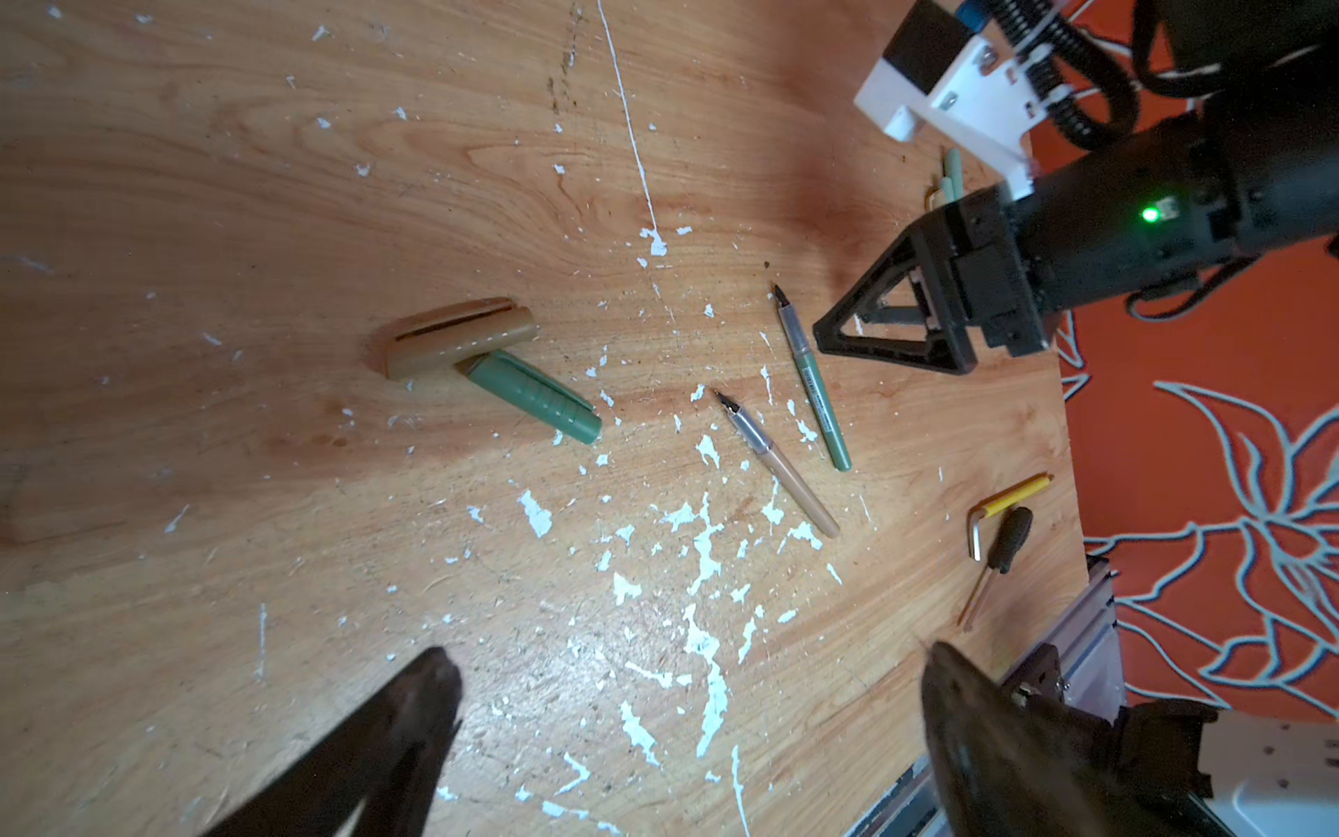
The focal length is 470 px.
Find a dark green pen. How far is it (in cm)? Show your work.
Pixel: (806, 364)
Endpoints: (777, 286), (846, 470)
Size in pixels = √((846 - 777)² + (470 - 286)²) = 197 px
Real size ≈ 12.2 cm
Distance from the camera = focal length × real size / size in pixels = 470 × 12.2 / 197 = 29.1 cm
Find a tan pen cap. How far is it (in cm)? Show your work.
Pixel: (467, 329)
Endpoints: (446, 307), (464, 359)
Size in pixels = √((464 - 446)² + (359 - 307)²) = 55 px
Real size ≈ 2.1 cm
Distance from the camera = focal length × real size / size in pixels = 470 × 2.1 / 55 = 17.9 cm
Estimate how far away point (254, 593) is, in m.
0.153
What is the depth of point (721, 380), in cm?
26.8
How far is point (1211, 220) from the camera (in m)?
0.169
